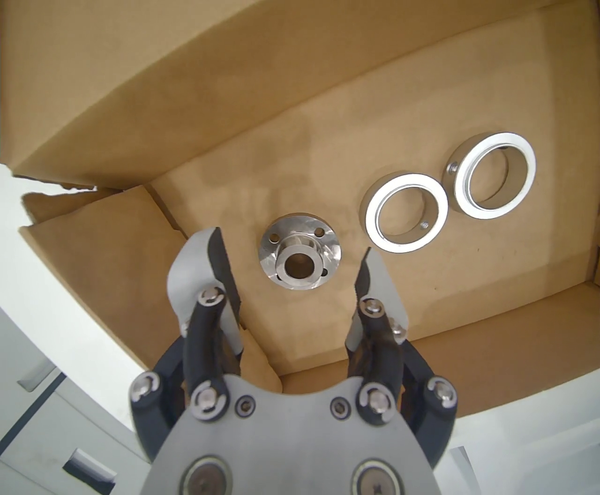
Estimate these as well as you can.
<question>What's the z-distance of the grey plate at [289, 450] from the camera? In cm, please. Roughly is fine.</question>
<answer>Close to 5 cm.</answer>
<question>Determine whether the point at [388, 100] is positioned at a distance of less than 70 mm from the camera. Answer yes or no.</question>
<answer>No.</answer>
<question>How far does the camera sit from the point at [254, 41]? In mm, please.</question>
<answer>Somewhere near 71 mm.</answer>
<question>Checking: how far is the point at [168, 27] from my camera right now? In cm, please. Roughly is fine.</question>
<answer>I'd estimate 6 cm.</answer>
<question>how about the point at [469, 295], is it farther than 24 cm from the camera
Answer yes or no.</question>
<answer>No.</answer>
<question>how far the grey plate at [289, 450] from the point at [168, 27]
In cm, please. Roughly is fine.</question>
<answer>12 cm or so.</answer>
